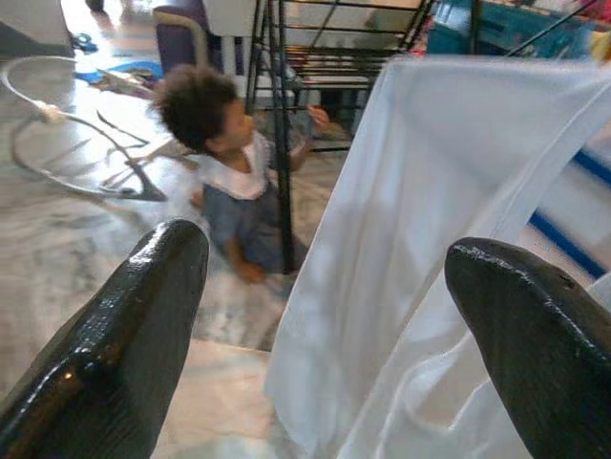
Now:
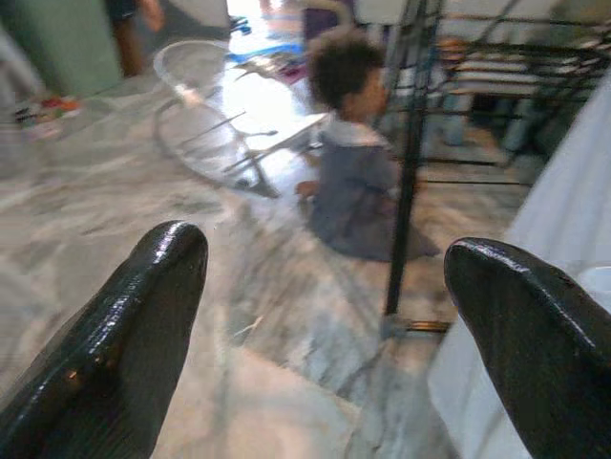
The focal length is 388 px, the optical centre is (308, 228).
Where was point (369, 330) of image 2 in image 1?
[274, 293]
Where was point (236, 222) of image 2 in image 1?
[128, 229]
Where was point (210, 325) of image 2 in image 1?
hidden
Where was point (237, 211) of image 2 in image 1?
[126, 220]
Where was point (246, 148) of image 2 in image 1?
[126, 157]
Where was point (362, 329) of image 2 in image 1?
[268, 294]
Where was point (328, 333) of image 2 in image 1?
[240, 304]
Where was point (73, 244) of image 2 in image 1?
out of view
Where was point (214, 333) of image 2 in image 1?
hidden
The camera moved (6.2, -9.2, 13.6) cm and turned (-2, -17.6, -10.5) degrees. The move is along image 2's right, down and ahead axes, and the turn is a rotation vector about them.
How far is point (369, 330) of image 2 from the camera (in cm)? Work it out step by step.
Match in image 1: (274, 293)
Lens distortion: small
Corrected for the turn = (274, 293) rotated by (2, 17.6, 10.5) degrees = (384, 284)
Parallax in y = 284 − 330 = -46 px
Pixels from centre = 284 − 228 = 56 px
Depth = (focal length × move down − pixels from centre × move ahead) / parallax = (388 × (-9.2) − 56 × 13.6) / (-46) = (-3569.6 − 761.6) / (-46) = -4331.2 / (-46) = 94.2 cm
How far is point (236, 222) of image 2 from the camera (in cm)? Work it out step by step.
Match in image 1: (128, 229)
Lens distortion: small
Corrected for the turn = (128, 229) rotated by (2, 17.6, 10.5) degrees = (261, 196)
Parallax in y = 196 − 222 = -26 px
Pixels from centre = 196 − 228 = -32 px
Depth = (focal length × move down − pixels from centre × move ahead) / parallax = (388 × (-9.2) − (-32) × 13.6) / (-26) = (-3569.6 − (-435.2)) / (-26) = -3134.4 / (-26) = 120.6 cm
